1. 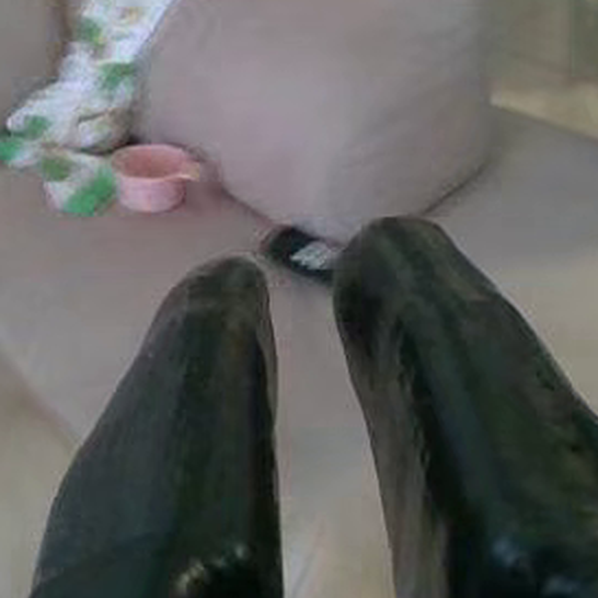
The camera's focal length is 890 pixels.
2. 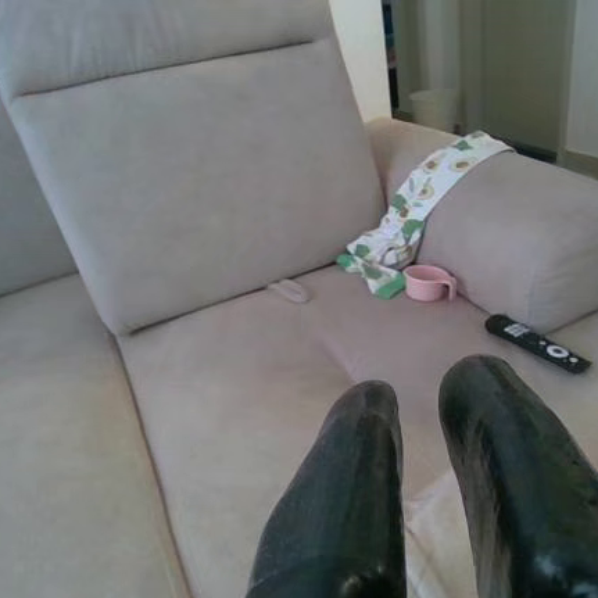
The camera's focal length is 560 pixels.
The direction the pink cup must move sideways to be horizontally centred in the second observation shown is left.
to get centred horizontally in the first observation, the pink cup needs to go right.
